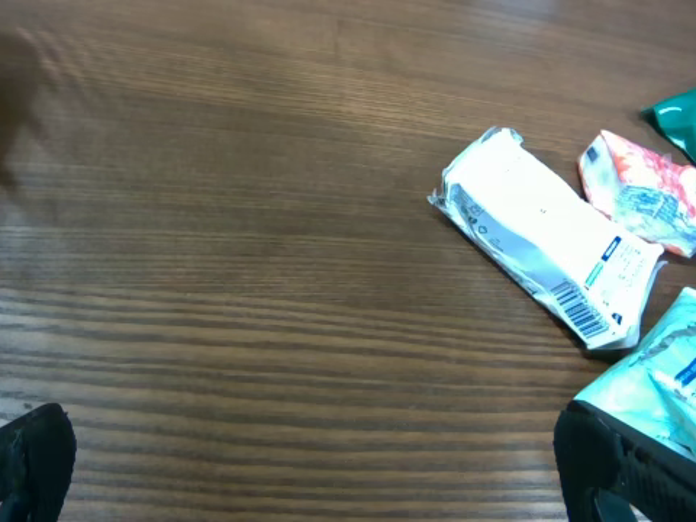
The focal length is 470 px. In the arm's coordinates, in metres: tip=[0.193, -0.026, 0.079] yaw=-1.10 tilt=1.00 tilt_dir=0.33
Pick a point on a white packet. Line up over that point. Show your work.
White packet: at (579, 261)
Spot straight below the gripper: (258, 477)
Offset right in the image ~ 0.151 m
Offset up in the image ~ 0.101 m
Image right, in the arm's axes = (cos(yaw), sin(yaw)) = (cos(-1.10), sin(-1.10)) = (0.454, -0.891)
Image up, in the arm's axes = (-sin(yaw), cos(yaw)) = (0.891, 0.454)
Move = offset right * image right + offset up * image up = 0.151 * (0.454, -0.891) + 0.101 * (0.891, 0.454) = (0.159, -0.089) m
Goal = tip + move = (0.193, -0.026) + (0.159, -0.089) = (0.352, -0.115) m
Distance to move = sqrt(0.159**2 + (-0.089)**2) = 0.182 m
Lined up before the move (within 0.02 m)? 0.182 >= 0.02, so no
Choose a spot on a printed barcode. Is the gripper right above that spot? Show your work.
Printed barcode: at (585, 318)
Spot straight below the gripper: (258, 477)
Offset right in the image ~ 0.153 m
Offset up in the image ~ 0.074 m
Image right, in the arm's axes = (cos(yaw), sin(yaw)) = (cos(-1.10), sin(-1.10)) = (0.454, -0.891)
Image up, in the arm's axes = (-sin(yaw), cos(yaw)) = (0.891, 0.454)
Move = offset right * image right + offset up * image up = 0.153 * (0.454, -0.891) + 0.074 * (0.891, 0.454) = (0.135, -0.103) m
Goal = tip + move = (0.193, -0.026) + (0.135, -0.103) = (0.328, -0.129) m
Distance to move = sqrt(0.135**2 + (-0.103)**2) = 0.170 m
Lined up (within 0.02 m)? 0.170 >= 0.02, so no
